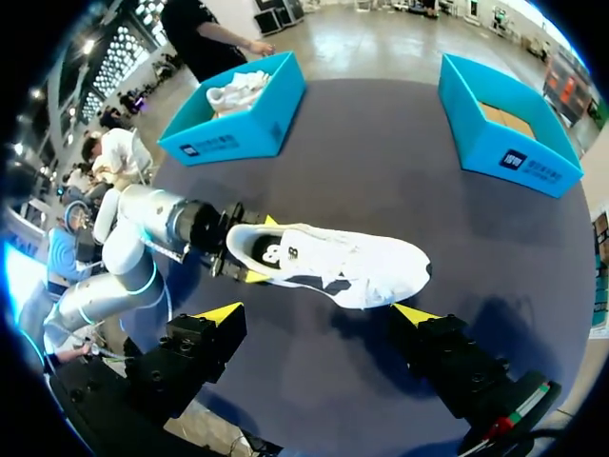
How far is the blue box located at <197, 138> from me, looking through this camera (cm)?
38.4 centimeters

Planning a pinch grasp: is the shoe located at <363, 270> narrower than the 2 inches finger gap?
no

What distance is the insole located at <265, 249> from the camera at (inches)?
12.4 inches

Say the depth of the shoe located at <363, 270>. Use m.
0.242 meters

